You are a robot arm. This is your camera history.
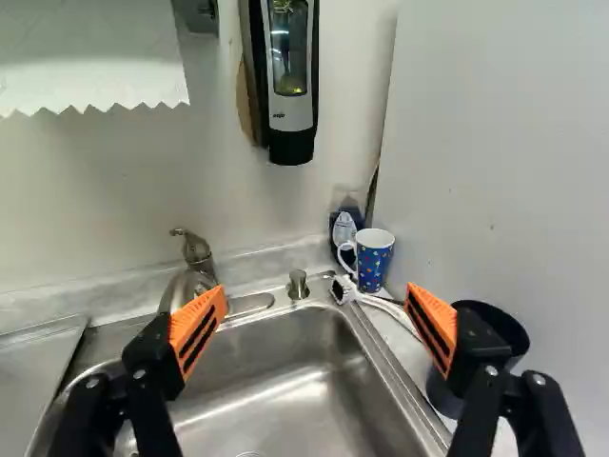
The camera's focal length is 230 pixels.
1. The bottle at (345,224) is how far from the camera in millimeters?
559 millimetres
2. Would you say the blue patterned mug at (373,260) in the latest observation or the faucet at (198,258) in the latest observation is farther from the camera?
The blue patterned mug
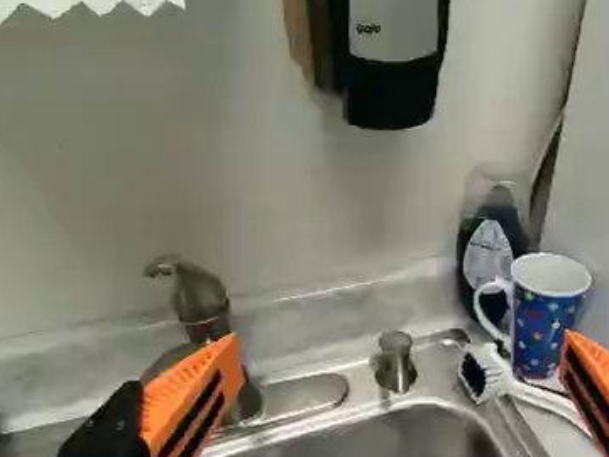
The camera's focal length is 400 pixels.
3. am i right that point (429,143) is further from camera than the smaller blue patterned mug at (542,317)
Yes
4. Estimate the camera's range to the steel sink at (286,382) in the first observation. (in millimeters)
564 millimetres
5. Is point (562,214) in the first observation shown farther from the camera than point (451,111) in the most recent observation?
No
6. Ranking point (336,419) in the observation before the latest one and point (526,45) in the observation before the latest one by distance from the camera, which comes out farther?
Point (336,419) in the observation before the latest one
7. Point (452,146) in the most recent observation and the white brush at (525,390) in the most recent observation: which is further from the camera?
Point (452,146) in the most recent observation
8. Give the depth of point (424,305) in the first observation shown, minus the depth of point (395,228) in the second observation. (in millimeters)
-387 millimetres
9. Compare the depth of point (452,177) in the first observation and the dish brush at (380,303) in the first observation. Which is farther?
The dish brush at (380,303) in the first observation
